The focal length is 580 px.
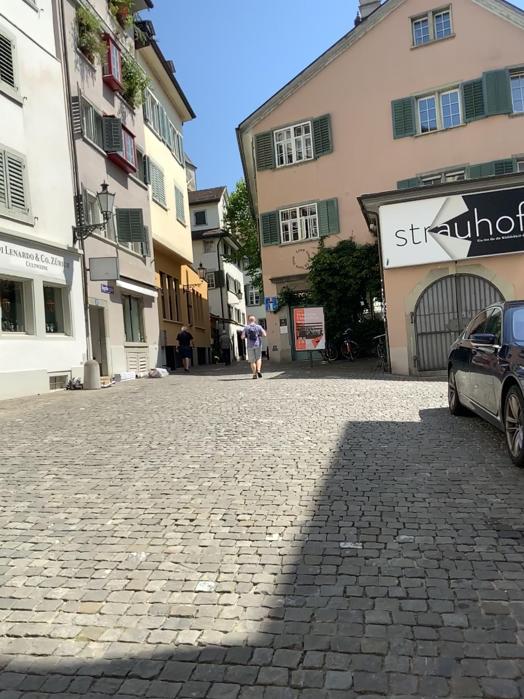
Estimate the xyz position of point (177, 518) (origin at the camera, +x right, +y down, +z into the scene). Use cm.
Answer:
(-56, 112, 381)

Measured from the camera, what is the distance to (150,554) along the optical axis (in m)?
3.23

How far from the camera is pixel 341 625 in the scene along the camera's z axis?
2416 millimetres

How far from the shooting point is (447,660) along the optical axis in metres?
2.15

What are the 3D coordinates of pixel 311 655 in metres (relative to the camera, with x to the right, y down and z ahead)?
(0.18, 1.17, 2.22)

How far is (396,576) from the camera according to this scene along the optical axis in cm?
283

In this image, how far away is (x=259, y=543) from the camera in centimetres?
332

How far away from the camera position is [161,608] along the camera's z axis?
2.61 m

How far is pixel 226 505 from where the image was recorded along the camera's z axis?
13.4 feet

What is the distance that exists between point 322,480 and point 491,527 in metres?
1.45

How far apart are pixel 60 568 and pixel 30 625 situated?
2.02 ft

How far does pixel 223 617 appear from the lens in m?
2.52

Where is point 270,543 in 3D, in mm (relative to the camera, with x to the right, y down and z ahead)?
(41, 1113, 3312)

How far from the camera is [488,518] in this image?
3.55 meters
